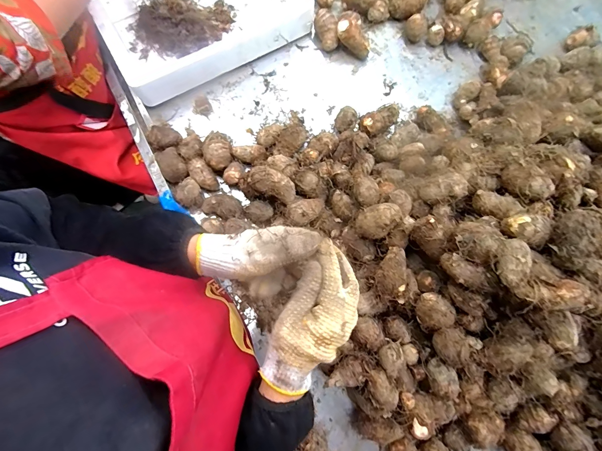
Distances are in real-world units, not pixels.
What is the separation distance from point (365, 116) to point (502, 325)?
1.315 feet

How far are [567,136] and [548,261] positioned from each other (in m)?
0.242

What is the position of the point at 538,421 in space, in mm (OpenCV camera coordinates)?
(342, 282, 421)

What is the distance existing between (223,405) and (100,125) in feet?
1.913

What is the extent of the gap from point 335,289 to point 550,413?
0.399 meters

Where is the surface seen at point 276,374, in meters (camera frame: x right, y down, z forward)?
(-0.024, 0.150, 0.295)

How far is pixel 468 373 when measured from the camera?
0.402 metres

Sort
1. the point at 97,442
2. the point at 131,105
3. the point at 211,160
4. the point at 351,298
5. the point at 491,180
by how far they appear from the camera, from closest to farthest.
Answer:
the point at 97,442 → the point at 351,298 → the point at 491,180 → the point at 211,160 → the point at 131,105

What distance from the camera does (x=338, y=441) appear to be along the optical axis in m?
0.469

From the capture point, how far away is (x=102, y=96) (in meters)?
0.567

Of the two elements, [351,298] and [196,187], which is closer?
[351,298]

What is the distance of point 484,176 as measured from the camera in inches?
16.36

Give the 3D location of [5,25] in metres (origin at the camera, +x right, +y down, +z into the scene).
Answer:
(-0.366, -0.248, 0.363)

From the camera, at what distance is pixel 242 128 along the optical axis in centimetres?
58.0

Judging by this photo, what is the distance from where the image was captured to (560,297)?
327mm

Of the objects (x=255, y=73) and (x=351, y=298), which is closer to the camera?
(x=351, y=298)

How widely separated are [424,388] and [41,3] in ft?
2.529

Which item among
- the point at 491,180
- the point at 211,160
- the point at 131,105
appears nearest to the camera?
the point at 491,180

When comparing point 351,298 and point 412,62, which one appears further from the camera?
point 412,62

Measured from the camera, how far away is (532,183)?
14.82 inches

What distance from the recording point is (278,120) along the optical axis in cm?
57.6

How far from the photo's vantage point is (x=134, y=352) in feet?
0.749

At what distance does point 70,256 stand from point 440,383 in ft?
1.474
